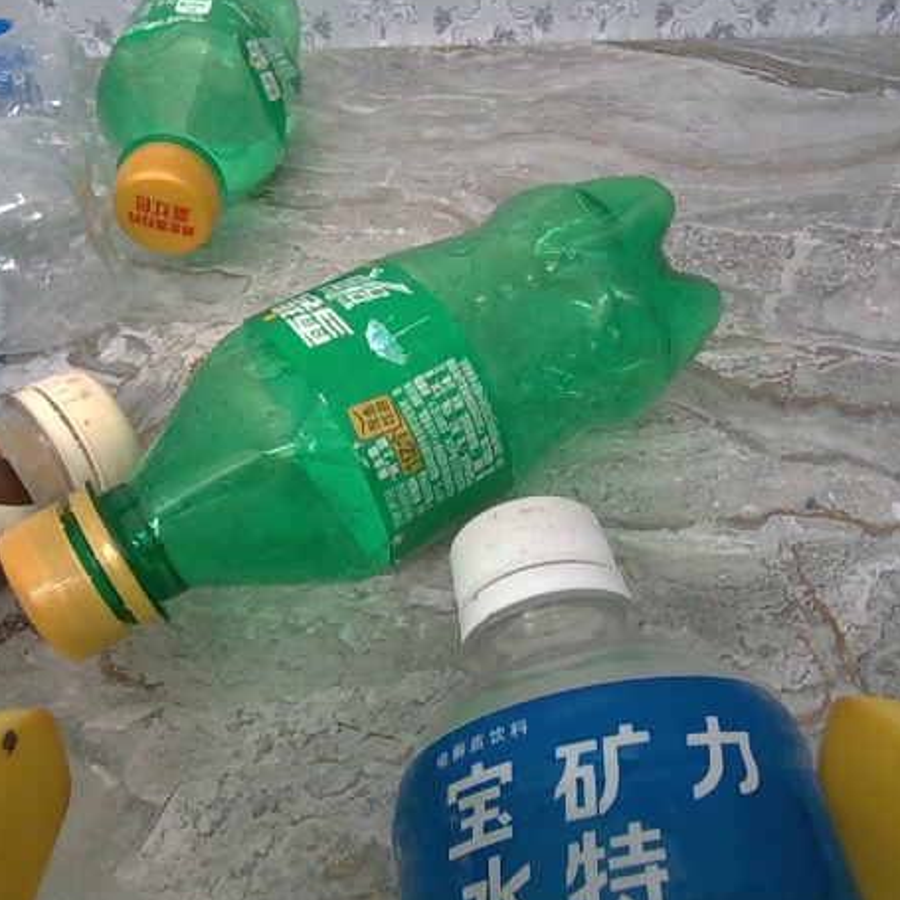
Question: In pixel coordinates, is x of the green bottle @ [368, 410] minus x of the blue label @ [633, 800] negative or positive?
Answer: negative

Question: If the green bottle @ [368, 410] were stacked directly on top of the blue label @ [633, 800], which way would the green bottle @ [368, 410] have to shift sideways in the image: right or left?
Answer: right

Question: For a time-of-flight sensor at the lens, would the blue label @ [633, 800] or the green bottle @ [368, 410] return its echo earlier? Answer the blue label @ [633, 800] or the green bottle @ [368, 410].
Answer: the blue label

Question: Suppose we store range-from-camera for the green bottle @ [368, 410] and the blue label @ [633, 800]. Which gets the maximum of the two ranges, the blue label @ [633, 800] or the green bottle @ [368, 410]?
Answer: the green bottle

